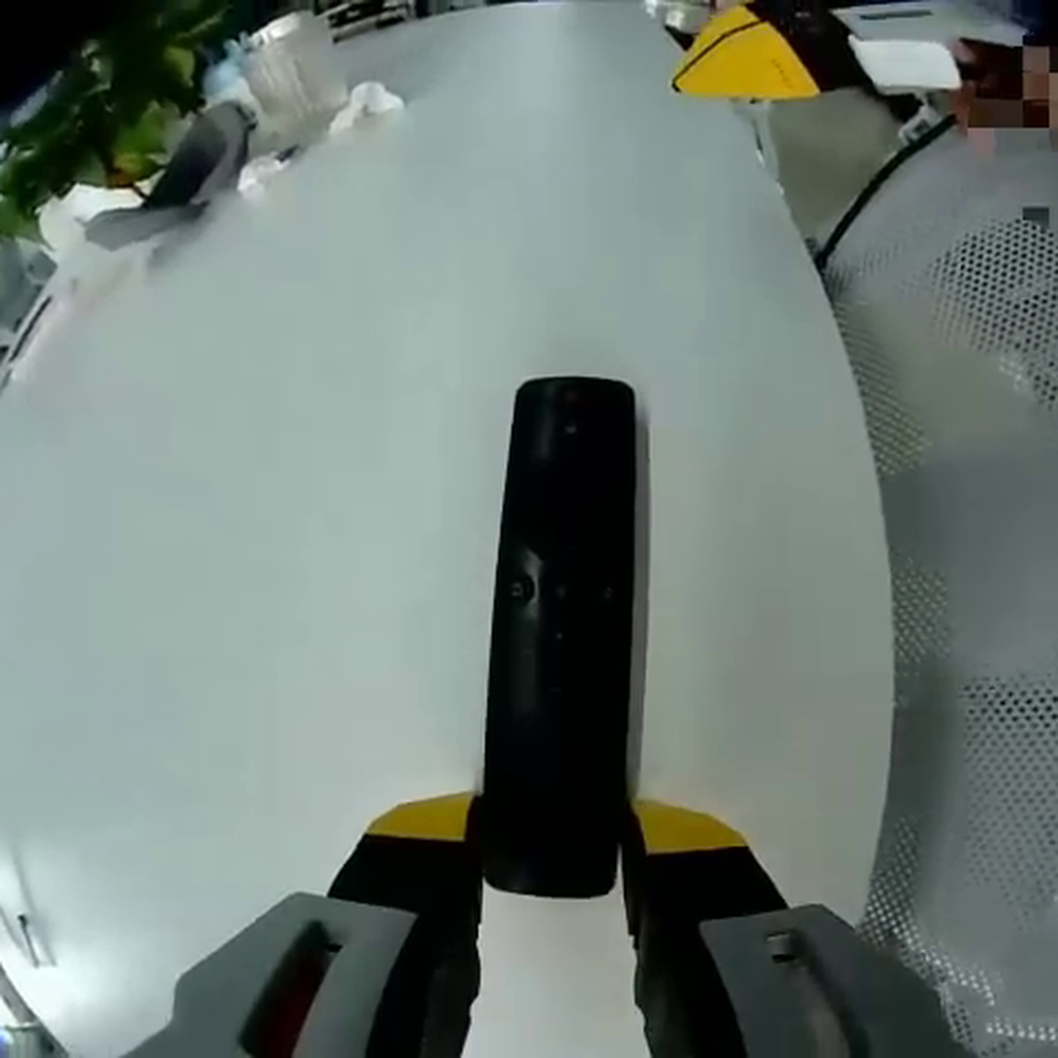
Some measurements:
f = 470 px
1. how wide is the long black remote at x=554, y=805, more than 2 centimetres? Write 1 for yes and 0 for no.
1
